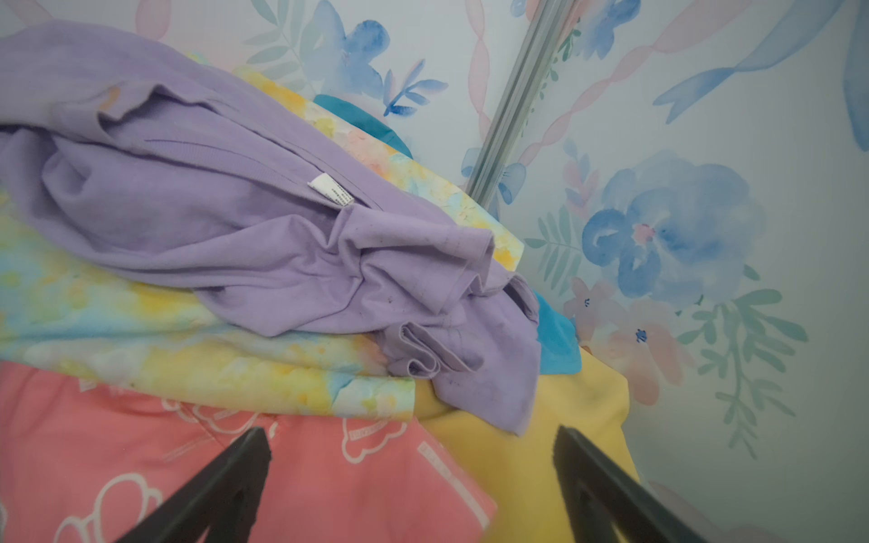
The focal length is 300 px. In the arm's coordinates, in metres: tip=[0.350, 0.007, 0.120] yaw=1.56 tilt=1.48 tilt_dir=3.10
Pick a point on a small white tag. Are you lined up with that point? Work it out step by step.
Small white tag: at (324, 183)
Going straight down, the gripper lands at: (370, 519)
Offset right in the picture ≈ -0.061 m
Offset up in the picture ≈ 0.144 m
Picture right, in the arm's axes = (cos(yaw), sin(yaw)) = (cos(1.56), sin(1.56)) = (0.011, 1.000)
Picture up, in the arm's axes = (-sin(yaw), cos(yaw)) = (-1.000, 0.011)
Move = offset right × picture right + offset up × picture up = -0.061 × (0.011, 1.000) + 0.144 × (-1.000, 0.011) = (-0.145, -0.059) m
Target = tip + move = (0.350, 0.007) + (-0.145, -0.059) = (0.205, -0.052) m
Distance to move = √((-0.145)² + (-0.059)²) = 0.157 m
Lined up (within 0.02 m)? 0.157 ≥ 0.02, so no
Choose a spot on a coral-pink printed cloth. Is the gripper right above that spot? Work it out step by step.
Coral-pink printed cloth: at (101, 449)
Going straight down, the gripper lands at: (370, 519)
Offset right in the picture ≈ -0.113 m
Offset up in the picture ≈ 0.018 m
Picture right, in the arm's axes = (cos(yaw), sin(yaw)) = (cos(1.56), sin(1.56)) = (0.011, 1.000)
Picture up, in the arm's axes = (-sin(yaw), cos(yaw)) = (-1.000, 0.011)
Move = offset right × picture right + offset up × picture up = -0.113 × (0.011, 1.000) + 0.018 × (-1.000, 0.011) = (-0.019, -0.113) m
Target = tip + move = (0.350, 0.007) + (-0.019, -0.113) = (0.331, -0.106) m
Distance to move = √((-0.019)² + (-0.113)²) = 0.115 m
Lined up (within 0.02 m)? 0.115 ≥ 0.02, so no
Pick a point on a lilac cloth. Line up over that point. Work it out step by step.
Lilac cloth: at (158, 166)
Going straight down, the gripper lands at: (370, 519)
Offset right in the picture ≈ -0.131 m
Offset up in the picture ≈ 0.100 m
Picture right, in the arm's axes = (cos(yaw), sin(yaw)) = (cos(1.56), sin(1.56)) = (0.011, 1.000)
Picture up, in the arm's axes = (-sin(yaw), cos(yaw)) = (-1.000, 0.011)
Move = offset right × picture right + offset up × picture up = -0.131 × (0.011, 1.000) + 0.100 × (-1.000, 0.011) = (-0.101, -0.130) m
Target = tip + move = (0.350, 0.007) + (-0.101, -0.130) = (0.249, -0.123) m
Distance to move = √((-0.101)² + (-0.130)²) = 0.165 m
Lined up before the move (within 0.02 m)? 0.165 ≥ 0.02, so no
